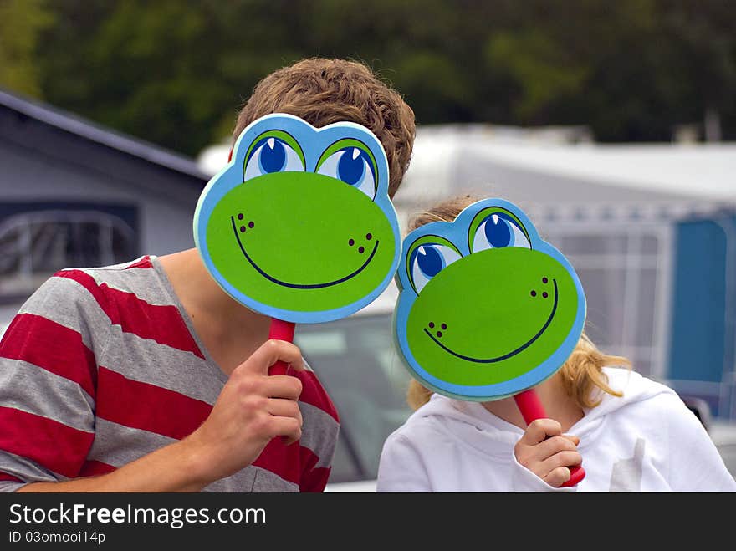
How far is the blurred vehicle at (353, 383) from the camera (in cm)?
362.5
